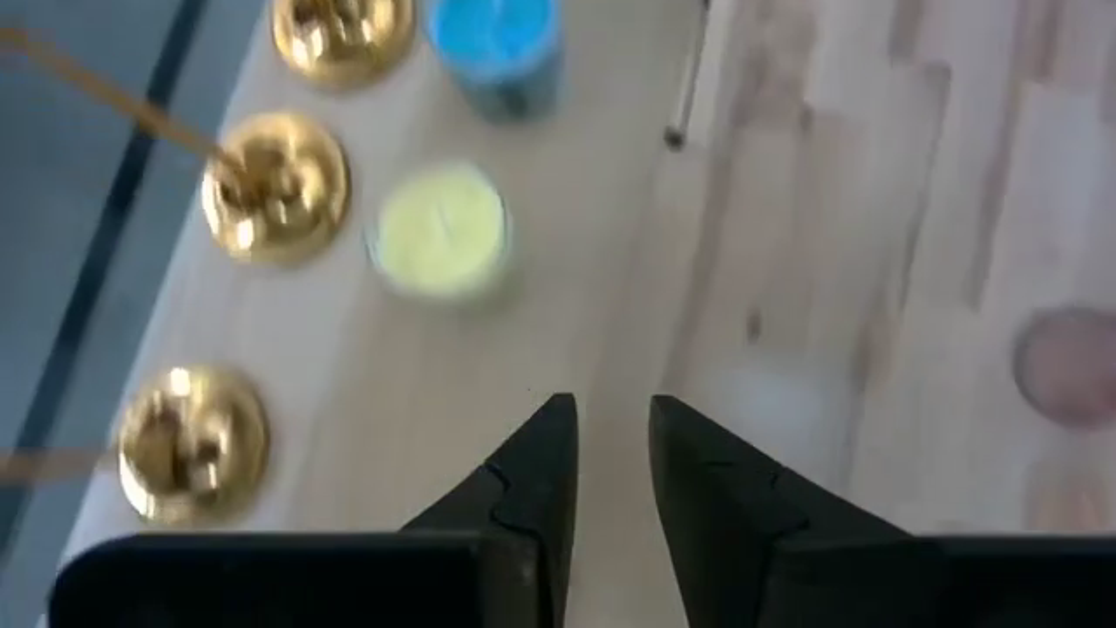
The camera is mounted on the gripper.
Question: What is the depth value of the blue candle seen at column 497, row 42?
Answer: 209 mm.

Question: i wonder if the yellow candle seen at column 442, row 227 is wider than 90 mm
Answer yes or no.
Answer: No.

Question: camera to the yellow candle seen at column 442, row 227 distance pls
Answer: 201 mm.

